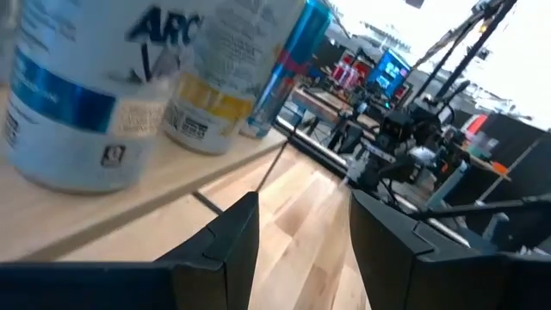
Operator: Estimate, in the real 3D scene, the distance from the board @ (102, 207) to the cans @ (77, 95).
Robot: That's roughly 52 millimeters.
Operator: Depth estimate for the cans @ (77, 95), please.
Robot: That's 97 millimeters.
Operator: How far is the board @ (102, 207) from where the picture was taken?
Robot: Estimated at 123 millimeters.
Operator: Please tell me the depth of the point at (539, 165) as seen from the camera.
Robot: Somewhere near 3032 millimeters.
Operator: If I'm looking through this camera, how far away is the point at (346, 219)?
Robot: Roughly 582 millimeters.
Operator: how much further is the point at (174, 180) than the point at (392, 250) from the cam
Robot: Around 94 millimeters, I think.
